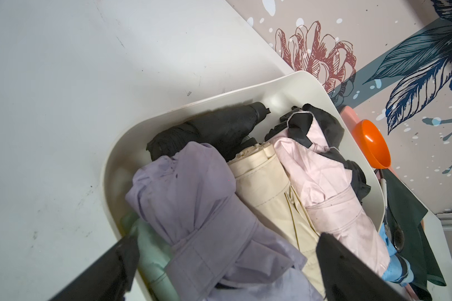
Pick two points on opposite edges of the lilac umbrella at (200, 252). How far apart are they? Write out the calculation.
True size: about 7.0 cm
Edge pixels: (166, 271), (259, 221)
Size in pixels = sqrt((259 - 166)^2 + (271 - 221)^2) = 106 px
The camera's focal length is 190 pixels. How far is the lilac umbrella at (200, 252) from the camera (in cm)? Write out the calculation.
Depth = focal length * true size / size in pixels = 190 * 7.0 / 106 = 12.5 cm
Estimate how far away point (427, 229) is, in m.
0.566
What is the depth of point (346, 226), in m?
0.190
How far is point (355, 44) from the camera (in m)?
0.446
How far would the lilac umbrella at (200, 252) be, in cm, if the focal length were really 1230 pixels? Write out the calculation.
Depth = focal length * true size / size in pixels = 1230 * 7.0 / 106 = 81.2 cm
